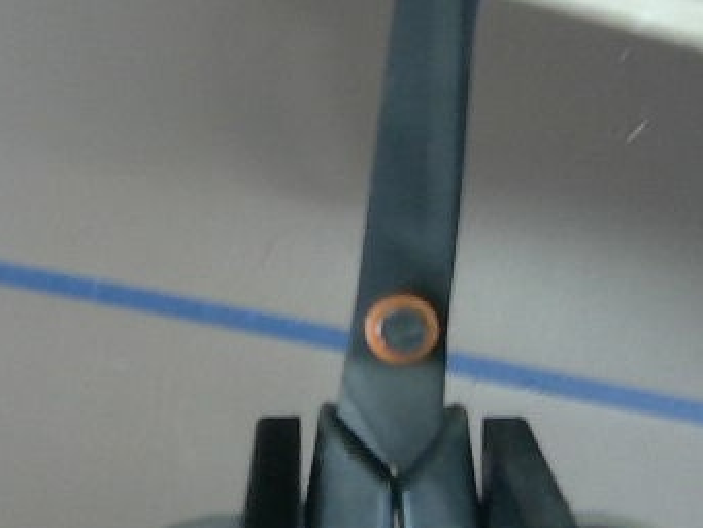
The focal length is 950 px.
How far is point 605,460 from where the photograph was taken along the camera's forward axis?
0.398 m

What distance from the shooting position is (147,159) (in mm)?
364

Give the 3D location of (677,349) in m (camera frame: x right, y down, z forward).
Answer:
(0.128, 0.033, 0.382)

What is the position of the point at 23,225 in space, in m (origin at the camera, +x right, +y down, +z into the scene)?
(-0.130, -0.015, 0.374)

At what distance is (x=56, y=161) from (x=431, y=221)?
0.269 meters

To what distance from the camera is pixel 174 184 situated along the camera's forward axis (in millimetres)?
367

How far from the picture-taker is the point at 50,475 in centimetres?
40.9

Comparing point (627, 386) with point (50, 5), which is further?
point (627, 386)

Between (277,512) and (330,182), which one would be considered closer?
(277,512)

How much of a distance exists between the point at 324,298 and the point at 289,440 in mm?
232

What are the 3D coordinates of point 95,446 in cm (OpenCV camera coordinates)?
(-10.7, 7.6, 40.4)

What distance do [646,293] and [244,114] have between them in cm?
17.0

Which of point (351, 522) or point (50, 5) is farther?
point (50, 5)

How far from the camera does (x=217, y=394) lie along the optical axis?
15.54 inches

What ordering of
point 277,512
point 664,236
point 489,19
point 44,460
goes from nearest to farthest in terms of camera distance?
point 277,512 → point 489,19 → point 664,236 → point 44,460

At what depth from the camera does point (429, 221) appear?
0.430ft

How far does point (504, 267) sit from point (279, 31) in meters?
0.125

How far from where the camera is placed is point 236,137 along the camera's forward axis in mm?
361

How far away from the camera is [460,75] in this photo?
0.130 metres

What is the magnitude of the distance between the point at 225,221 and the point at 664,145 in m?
0.169

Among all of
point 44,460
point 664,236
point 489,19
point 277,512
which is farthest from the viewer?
point 44,460

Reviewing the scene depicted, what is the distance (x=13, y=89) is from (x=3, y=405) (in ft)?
0.438

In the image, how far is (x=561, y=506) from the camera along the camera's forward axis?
13.0cm
